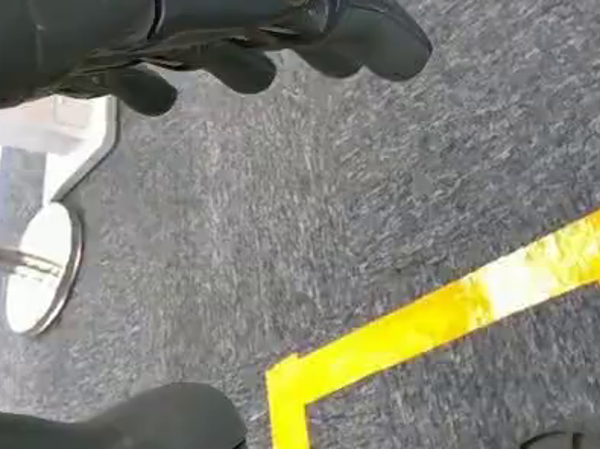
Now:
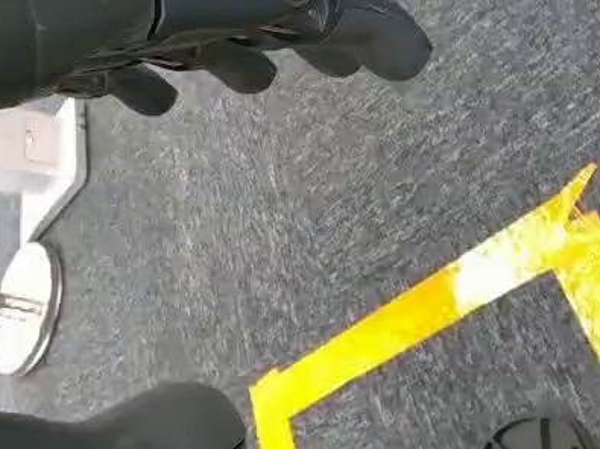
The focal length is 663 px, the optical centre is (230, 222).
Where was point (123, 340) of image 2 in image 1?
[140, 310]
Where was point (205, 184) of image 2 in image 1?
[237, 160]
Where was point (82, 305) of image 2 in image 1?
[101, 271]
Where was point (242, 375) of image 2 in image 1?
[259, 357]
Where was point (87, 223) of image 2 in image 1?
[111, 189]
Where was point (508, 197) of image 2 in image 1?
[557, 202]
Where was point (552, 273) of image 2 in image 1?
[597, 285]
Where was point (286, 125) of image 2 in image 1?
[326, 106]
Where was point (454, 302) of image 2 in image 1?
[490, 304]
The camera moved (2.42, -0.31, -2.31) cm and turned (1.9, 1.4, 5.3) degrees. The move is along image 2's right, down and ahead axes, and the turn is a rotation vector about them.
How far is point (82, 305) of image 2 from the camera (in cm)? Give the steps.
In image 1: (101, 271)
Lens distortion: small
Without the rotation = (101, 271) rotated by (-1.9, -1.4, -5.3) degrees = (90, 306)
Parallax in x = 90 - 82 = 8 px, too small to triangulate
Depth ~ 169.0 cm
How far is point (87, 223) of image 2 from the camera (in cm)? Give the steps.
In image 1: (111, 189)
Lens distortion: small
Without the rotation = (111, 189) rotated by (-1.9, -1.4, -5.3) degrees = (93, 223)
Parallax in x = 93 - 87 = 6 px, too small to triangulate
Depth ~ 182.1 cm
